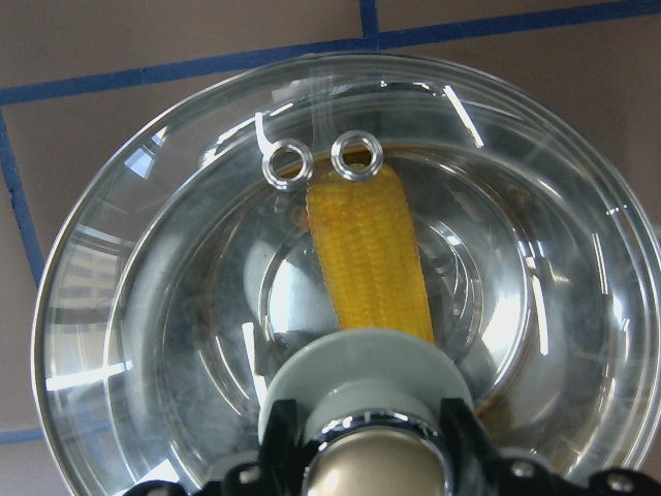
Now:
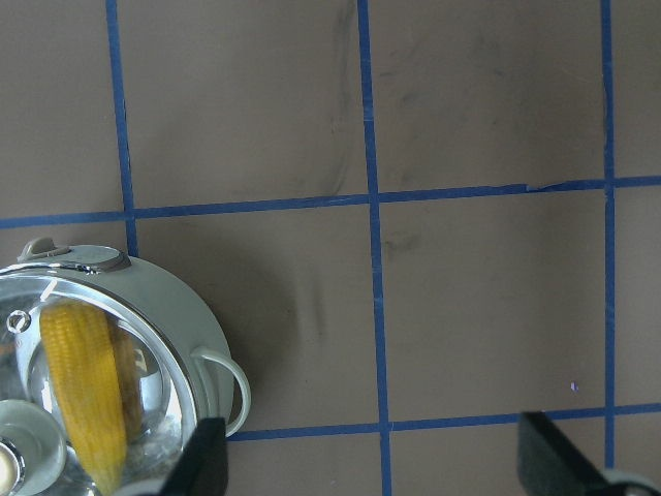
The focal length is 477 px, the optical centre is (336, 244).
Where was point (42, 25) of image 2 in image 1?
out of view
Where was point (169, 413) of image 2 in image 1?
[486, 345]
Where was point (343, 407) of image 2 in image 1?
out of view
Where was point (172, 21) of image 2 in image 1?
out of view
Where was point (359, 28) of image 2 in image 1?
out of view
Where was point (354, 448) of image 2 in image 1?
out of view
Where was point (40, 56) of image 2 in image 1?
out of view
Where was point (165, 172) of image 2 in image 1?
out of view
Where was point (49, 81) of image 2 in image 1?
out of view
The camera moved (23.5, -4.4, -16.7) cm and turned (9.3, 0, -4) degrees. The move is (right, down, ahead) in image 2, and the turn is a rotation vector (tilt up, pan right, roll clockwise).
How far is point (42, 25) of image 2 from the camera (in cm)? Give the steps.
In image 1: out of view, so can't triangulate
Depth by eye: about 45.6 cm
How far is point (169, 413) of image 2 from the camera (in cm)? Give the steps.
In image 1: (486, 345)
Lens distortion: small
Corrected for the turn = (486, 345) rotated by (-9.3, 0, 4) degrees = (483, 441)
Shift in x = 483 - 169 = 314 px
Pixels from centre = 483 - 336 = 147 px
Depth = (focal length * move right - pixels from centre * move ahead) / shift = (477 * 23.5 - 147 * (-16.7)) / 314 = (11209.5 - (-2454.9)) / 314 = 13664.4 / 314 = 43.5 cm
